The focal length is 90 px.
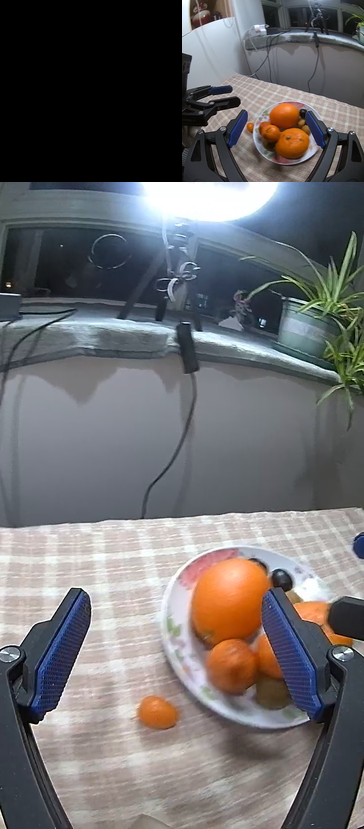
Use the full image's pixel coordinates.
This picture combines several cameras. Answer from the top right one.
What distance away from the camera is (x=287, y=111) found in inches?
7.56

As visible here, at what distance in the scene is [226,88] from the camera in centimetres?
18.5

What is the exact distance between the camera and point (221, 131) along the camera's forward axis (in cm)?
6.7

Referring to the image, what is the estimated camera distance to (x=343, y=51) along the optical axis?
23.6cm

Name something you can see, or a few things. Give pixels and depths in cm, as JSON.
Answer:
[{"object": "kiwi", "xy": [267, 144], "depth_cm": 15.8}, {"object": "flowered white plate", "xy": [315, 150], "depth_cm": 13.7}]

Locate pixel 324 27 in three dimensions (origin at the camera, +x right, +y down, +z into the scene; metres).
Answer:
(0.241, -0.302, 0.268)

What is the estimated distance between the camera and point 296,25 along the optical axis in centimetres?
87.1

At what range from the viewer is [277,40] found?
0.38 meters

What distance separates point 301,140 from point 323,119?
0.419 ft

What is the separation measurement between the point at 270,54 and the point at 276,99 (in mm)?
293

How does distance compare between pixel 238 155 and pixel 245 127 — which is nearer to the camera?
pixel 238 155

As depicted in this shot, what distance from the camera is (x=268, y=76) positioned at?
599mm

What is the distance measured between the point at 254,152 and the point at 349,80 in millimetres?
483

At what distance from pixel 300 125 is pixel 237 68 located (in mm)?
552

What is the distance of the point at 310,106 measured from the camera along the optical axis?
22.5 cm

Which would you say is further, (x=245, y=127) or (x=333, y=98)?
(x=333, y=98)

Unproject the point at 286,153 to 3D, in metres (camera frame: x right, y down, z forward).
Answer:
(0.023, 0.117, 0.128)

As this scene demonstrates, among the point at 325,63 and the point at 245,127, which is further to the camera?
the point at 325,63
